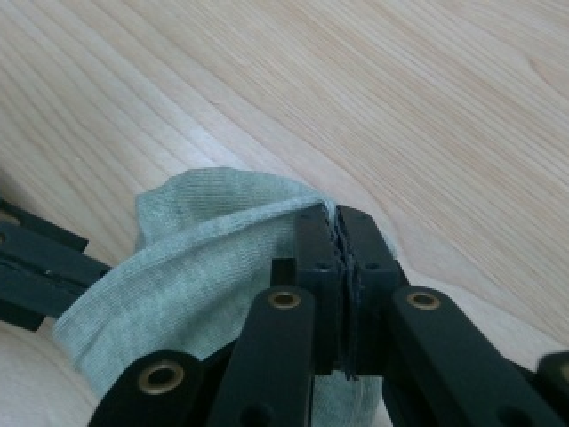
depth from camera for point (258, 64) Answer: 17.2 cm
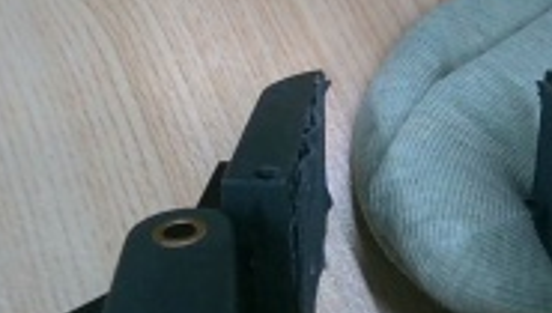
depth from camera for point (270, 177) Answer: 7.3 cm
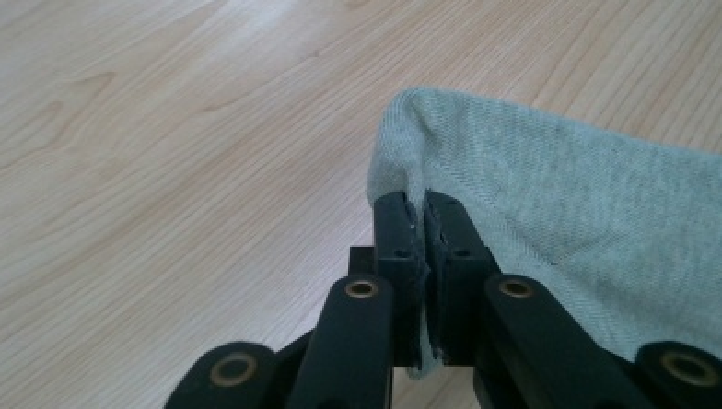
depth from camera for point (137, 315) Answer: 14.2 cm
